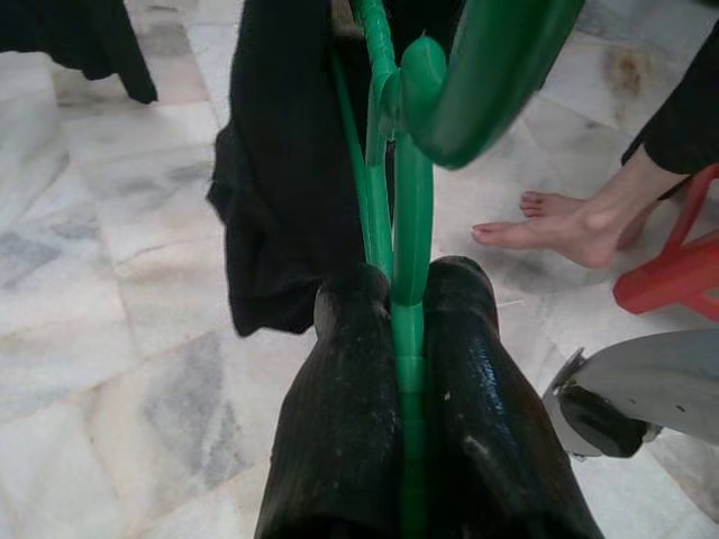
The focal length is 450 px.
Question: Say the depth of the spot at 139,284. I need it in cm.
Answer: Around 83 centimeters.

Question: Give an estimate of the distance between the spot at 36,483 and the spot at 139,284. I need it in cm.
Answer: My estimate is 35 centimeters.

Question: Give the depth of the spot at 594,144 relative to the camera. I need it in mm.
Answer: The camera is 975 millimeters from the spot at 594,144.

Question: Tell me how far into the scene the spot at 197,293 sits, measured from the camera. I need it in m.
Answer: 0.83 meters.

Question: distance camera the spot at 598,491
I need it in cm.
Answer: 74 centimeters or so.

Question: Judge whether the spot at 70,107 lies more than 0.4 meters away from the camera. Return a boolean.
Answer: true

